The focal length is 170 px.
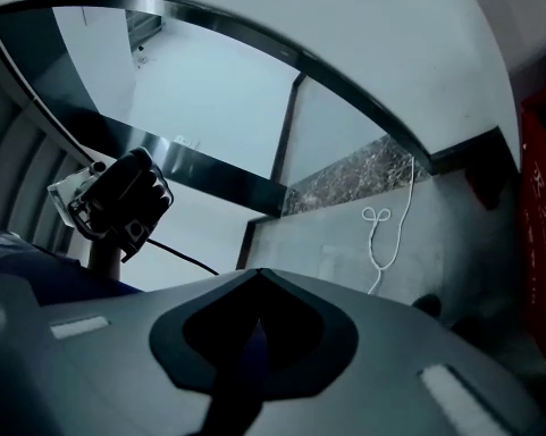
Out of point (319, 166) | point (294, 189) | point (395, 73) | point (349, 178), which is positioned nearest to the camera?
point (395, 73)

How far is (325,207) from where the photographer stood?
1.40m

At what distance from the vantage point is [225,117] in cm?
233.9

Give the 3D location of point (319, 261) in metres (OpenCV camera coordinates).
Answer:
(0.345, 0.330, 1.280)

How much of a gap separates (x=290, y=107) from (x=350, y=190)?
2.61 meters

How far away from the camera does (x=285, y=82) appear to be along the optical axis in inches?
118.32

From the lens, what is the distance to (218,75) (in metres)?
2.37

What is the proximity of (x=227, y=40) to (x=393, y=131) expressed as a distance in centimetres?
385.9

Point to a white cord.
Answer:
(400,229)

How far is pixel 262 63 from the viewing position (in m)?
2.69

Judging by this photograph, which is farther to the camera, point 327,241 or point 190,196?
point 190,196

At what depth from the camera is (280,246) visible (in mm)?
1894

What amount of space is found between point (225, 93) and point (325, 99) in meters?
1.71

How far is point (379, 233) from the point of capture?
889 mm

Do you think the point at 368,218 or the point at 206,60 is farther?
the point at 206,60

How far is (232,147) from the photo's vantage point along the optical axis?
233.5cm

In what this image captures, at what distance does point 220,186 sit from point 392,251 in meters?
1.69

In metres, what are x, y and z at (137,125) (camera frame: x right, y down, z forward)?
(-1.910, -1.232, 1.780)
